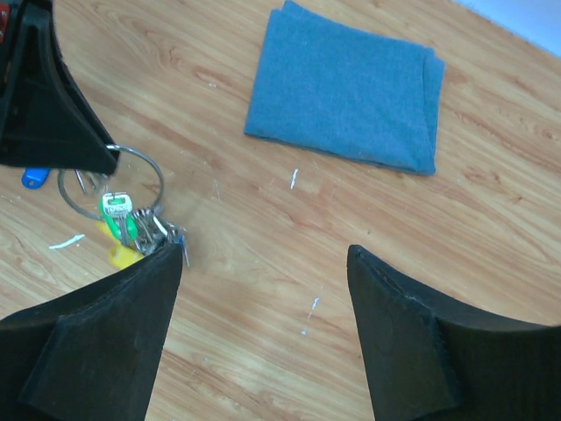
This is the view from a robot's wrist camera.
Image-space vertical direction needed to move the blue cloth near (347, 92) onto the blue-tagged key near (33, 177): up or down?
Down

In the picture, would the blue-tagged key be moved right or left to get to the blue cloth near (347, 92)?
Right

